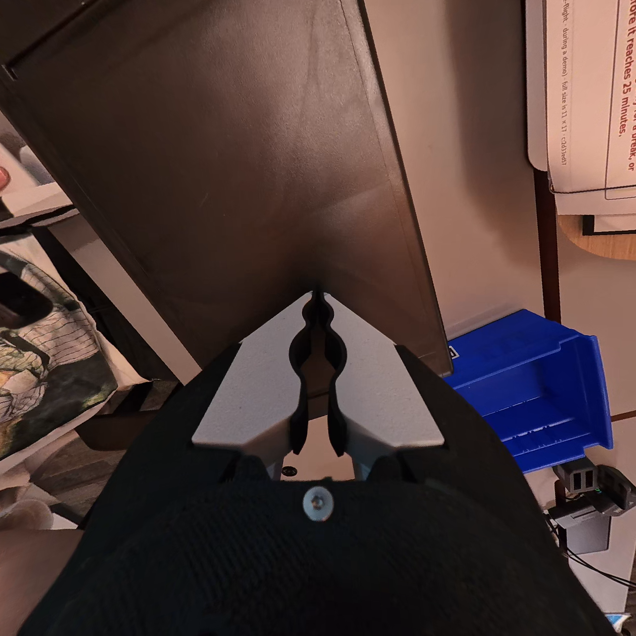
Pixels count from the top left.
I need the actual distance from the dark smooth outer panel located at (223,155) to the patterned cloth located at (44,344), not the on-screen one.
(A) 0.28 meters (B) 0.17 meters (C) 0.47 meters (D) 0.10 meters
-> C
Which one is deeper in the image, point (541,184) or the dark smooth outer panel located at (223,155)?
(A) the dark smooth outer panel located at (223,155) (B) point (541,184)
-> B
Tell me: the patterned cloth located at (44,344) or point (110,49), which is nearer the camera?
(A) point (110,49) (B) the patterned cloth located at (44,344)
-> A
